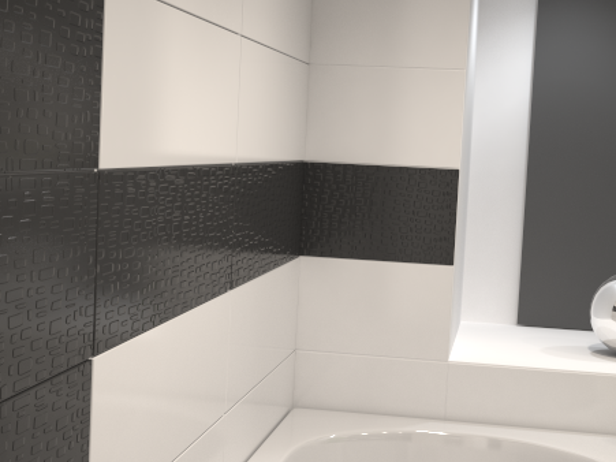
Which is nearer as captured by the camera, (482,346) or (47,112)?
(47,112)

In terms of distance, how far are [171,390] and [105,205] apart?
21.4 inches

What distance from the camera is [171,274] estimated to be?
220 cm

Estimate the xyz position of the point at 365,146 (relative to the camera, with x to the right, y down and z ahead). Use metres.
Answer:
(0.17, -0.24, 3.51)

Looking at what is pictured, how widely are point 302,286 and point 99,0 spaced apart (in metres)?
1.92

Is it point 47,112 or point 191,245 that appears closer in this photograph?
point 47,112

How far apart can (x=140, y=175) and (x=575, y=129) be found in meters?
2.55

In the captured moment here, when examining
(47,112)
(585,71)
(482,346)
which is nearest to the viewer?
(47,112)

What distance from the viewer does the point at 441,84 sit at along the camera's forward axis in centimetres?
347

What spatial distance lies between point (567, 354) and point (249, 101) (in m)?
1.50

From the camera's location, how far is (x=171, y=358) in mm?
2237

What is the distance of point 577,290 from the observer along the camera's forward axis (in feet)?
13.9

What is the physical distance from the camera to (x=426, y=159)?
349 cm

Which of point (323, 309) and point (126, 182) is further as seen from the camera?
point (323, 309)

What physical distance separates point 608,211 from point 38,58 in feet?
9.90

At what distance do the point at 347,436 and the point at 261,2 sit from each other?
1.21 m

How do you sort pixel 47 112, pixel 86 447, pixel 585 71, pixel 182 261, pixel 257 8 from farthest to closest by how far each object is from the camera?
pixel 585 71
pixel 257 8
pixel 182 261
pixel 86 447
pixel 47 112

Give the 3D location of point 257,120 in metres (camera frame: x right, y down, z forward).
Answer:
(-0.12, -0.26, 2.86)

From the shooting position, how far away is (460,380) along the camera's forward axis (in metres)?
3.51

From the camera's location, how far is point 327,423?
340 cm

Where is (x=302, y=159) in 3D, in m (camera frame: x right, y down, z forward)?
(-0.02, -0.21, 3.51)

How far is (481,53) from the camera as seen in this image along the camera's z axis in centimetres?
428

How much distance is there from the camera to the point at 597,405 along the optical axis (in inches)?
136
